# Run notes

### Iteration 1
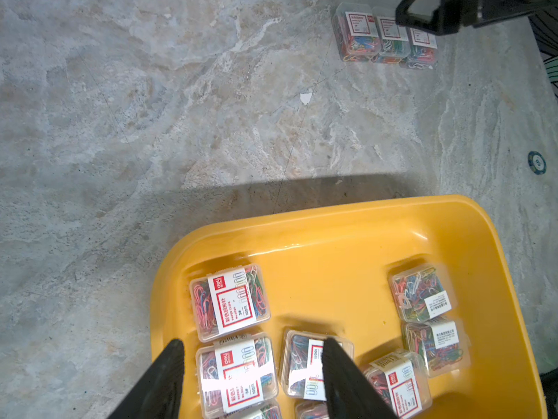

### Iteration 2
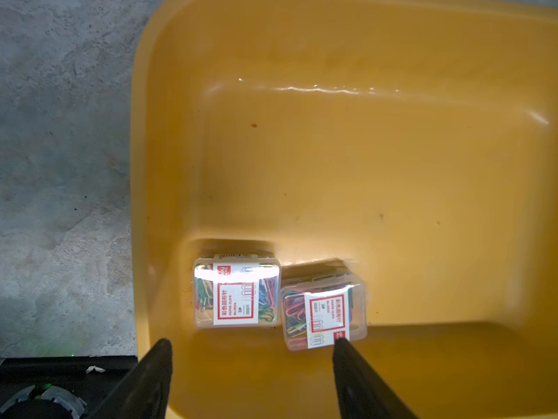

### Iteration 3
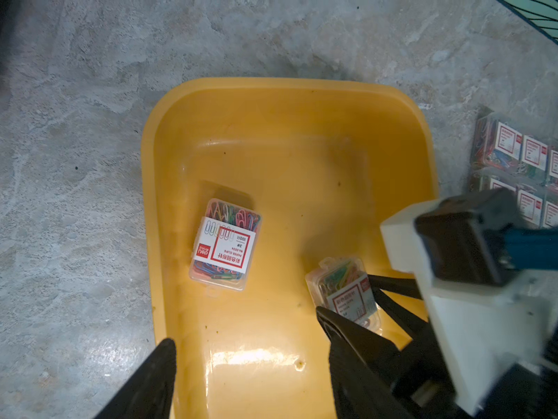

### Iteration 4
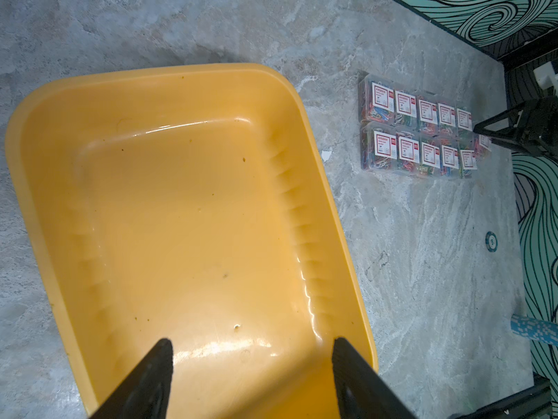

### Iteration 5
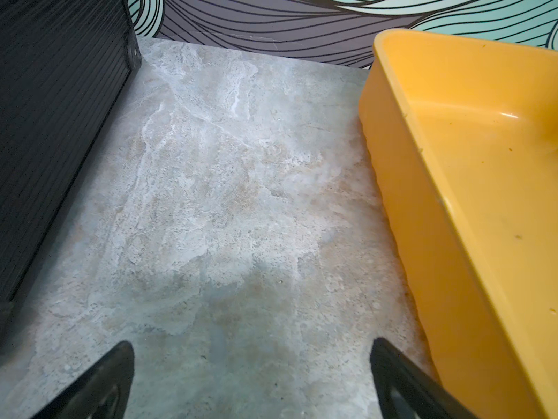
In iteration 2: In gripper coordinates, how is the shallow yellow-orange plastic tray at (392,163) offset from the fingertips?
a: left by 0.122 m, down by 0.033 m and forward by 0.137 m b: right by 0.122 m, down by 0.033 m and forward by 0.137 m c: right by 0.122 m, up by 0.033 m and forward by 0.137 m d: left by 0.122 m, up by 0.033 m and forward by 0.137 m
c
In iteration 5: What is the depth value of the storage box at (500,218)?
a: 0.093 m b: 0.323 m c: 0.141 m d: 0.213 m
d
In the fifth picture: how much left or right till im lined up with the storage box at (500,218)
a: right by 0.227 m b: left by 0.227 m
a
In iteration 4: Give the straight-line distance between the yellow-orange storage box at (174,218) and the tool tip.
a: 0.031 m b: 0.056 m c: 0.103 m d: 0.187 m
d
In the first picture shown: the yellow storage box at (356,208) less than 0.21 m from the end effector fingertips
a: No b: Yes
b
